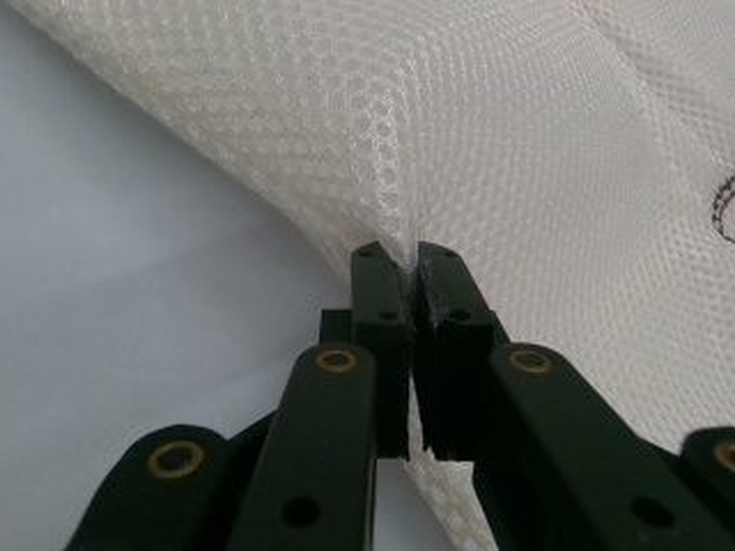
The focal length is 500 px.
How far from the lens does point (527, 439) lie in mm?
62

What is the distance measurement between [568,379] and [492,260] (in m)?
0.098

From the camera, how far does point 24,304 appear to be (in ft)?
0.375

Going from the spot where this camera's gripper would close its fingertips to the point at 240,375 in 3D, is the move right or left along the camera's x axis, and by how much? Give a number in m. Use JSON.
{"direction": "left", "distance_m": 0.040}

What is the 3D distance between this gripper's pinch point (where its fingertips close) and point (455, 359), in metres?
0.033

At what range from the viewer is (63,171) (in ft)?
0.415

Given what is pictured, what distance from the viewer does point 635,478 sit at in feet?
0.175

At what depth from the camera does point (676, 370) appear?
7.72 inches

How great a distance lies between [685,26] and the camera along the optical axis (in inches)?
10.05

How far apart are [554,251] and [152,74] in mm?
142

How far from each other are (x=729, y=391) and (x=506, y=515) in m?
0.178

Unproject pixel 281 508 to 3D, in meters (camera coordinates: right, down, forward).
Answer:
(-0.009, 0.023, 0.050)

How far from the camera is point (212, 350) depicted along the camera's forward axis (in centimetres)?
12.9

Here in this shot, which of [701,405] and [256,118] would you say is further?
[701,405]

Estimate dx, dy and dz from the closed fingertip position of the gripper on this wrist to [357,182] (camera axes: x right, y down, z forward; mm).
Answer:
(-9, -24, 7)

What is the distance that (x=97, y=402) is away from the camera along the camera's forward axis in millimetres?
115

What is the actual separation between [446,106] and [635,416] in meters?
0.127

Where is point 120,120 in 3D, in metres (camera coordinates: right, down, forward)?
(-0.070, -0.044, 0.138)

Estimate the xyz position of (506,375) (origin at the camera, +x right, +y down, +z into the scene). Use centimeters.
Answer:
(2.0, 1.4, 7.2)

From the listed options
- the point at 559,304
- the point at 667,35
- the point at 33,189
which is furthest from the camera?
the point at 667,35

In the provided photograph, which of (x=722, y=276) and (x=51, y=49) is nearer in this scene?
(x=51, y=49)

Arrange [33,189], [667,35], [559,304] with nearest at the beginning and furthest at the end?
[33,189]
[559,304]
[667,35]

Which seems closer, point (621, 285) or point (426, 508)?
point (426, 508)

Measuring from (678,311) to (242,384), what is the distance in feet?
0.587

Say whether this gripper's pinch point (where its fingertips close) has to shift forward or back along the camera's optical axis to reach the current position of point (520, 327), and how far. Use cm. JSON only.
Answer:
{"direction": "forward", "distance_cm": 5.7}

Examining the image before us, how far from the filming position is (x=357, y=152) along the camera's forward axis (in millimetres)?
120

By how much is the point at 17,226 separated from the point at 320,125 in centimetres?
8.0
